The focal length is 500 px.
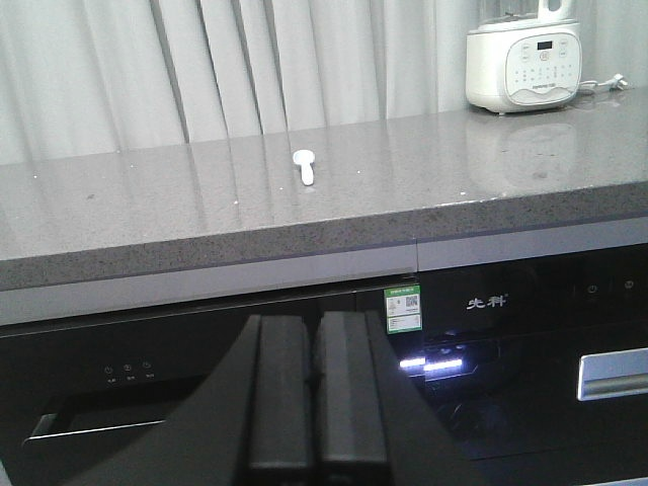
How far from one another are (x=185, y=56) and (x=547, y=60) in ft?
2.499

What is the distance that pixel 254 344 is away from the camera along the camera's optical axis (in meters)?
0.102

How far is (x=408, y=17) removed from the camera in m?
1.123

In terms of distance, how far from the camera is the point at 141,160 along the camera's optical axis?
107.9cm

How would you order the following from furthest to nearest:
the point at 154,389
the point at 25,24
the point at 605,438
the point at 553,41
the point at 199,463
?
the point at 25,24 > the point at 553,41 > the point at 605,438 > the point at 154,389 > the point at 199,463

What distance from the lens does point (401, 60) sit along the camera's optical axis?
1149 millimetres

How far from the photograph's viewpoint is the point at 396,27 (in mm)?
1122

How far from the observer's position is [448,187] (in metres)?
0.655

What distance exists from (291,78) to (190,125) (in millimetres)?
263

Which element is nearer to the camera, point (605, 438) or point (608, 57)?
point (605, 438)

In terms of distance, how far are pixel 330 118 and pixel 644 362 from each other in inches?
31.51

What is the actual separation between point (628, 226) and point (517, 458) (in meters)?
0.378

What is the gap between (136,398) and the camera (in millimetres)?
677

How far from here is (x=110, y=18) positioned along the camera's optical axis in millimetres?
1114

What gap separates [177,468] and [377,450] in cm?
2.9

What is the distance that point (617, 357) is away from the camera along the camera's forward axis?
0.693 m

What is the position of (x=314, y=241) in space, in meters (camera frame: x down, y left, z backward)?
(0.021, -0.003, -0.610)

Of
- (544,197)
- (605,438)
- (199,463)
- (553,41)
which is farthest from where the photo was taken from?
(553,41)

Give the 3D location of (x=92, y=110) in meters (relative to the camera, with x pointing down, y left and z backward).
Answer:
(-0.269, 0.515, -1.185)

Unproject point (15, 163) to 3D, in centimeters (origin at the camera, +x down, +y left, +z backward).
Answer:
(-14.9, 71.6, -122.1)

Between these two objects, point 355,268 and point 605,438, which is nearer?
point 355,268

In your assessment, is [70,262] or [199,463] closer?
[199,463]

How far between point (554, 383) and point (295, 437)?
737mm
